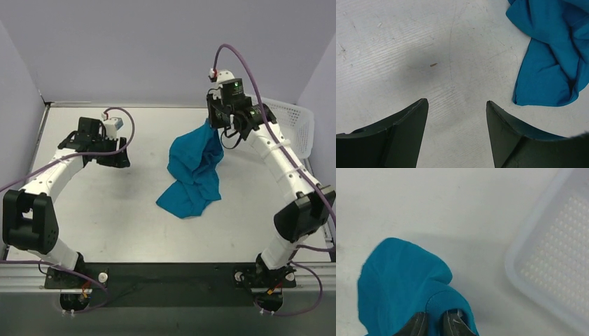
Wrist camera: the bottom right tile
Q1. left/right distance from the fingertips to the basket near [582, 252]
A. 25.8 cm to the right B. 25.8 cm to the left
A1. A

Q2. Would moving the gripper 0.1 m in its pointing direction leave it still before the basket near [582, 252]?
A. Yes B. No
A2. A

